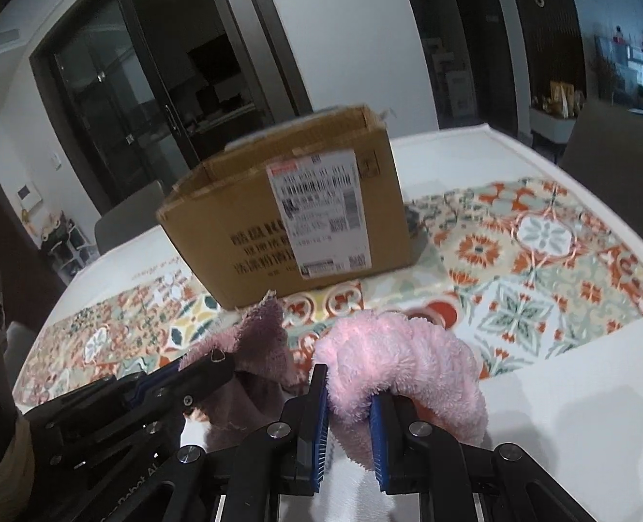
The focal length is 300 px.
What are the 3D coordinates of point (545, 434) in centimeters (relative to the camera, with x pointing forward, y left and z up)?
(13.4, -15.2, -11.5)

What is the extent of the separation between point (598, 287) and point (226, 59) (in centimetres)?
385.4

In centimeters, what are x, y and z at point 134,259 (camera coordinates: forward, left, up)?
(64.6, 47.1, 1.6)

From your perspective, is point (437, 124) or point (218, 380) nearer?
point (218, 380)

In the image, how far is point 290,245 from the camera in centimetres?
28.5

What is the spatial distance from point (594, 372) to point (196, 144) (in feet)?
12.602

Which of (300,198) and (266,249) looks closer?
(300,198)

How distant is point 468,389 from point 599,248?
0.298 metres

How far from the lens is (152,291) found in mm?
474

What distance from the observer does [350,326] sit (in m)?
0.112

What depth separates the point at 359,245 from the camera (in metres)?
0.285

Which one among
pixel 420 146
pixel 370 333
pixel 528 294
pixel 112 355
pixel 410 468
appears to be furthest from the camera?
pixel 420 146

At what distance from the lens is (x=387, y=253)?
0.292 metres

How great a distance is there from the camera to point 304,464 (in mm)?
60

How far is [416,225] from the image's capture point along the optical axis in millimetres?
359

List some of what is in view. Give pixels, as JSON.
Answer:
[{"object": "pink fluffy band", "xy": [406, 363]}]

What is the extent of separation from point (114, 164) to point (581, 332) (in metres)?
2.210

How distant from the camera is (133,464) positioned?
0.201ft
